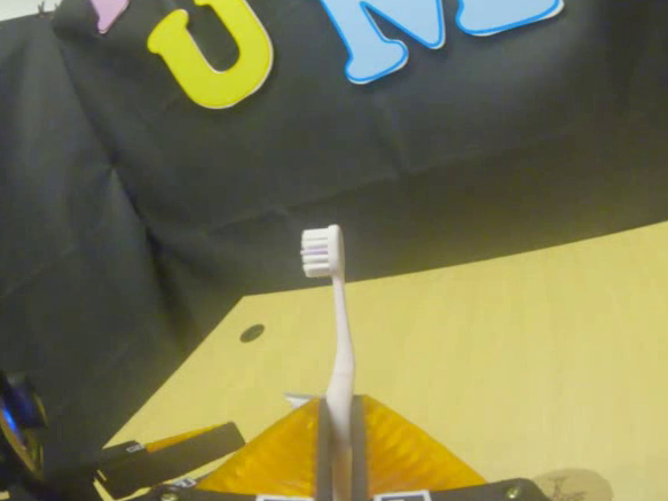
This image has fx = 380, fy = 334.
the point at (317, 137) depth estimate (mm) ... 638
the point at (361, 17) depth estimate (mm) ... 457
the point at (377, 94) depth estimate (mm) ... 532
